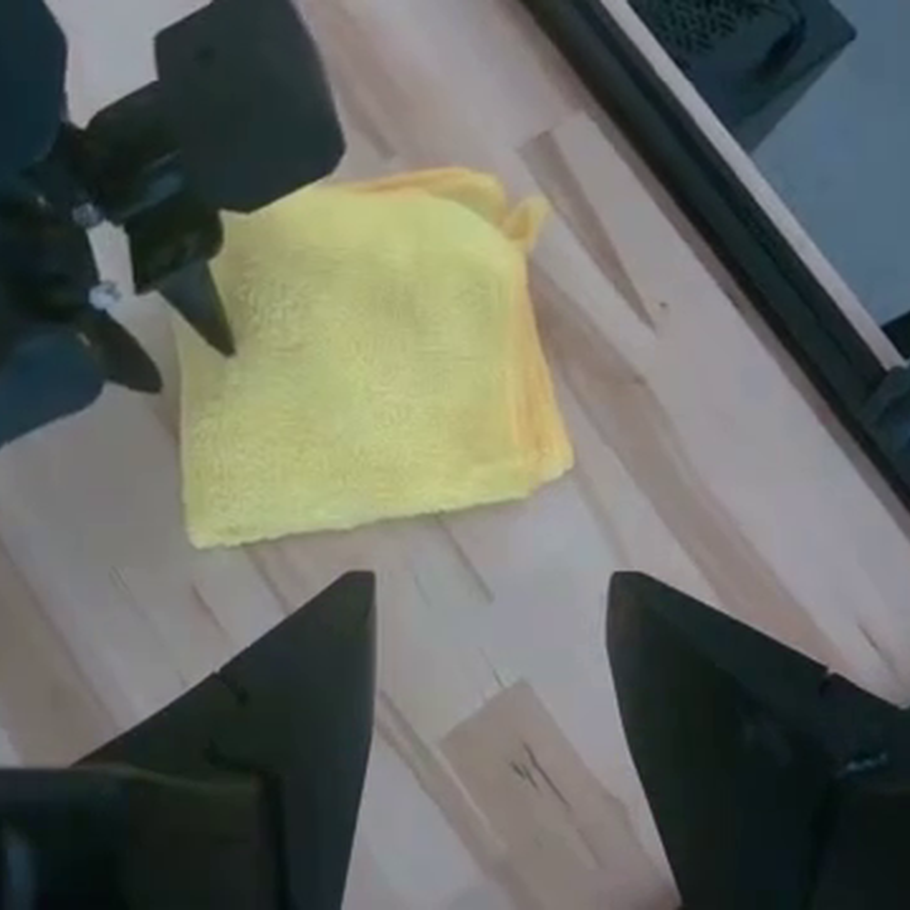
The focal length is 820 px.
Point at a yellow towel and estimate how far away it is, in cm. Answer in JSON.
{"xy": [375, 415], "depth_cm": 32.2}
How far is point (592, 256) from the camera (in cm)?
36.8
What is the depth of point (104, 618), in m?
0.320
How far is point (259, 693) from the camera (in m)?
0.070
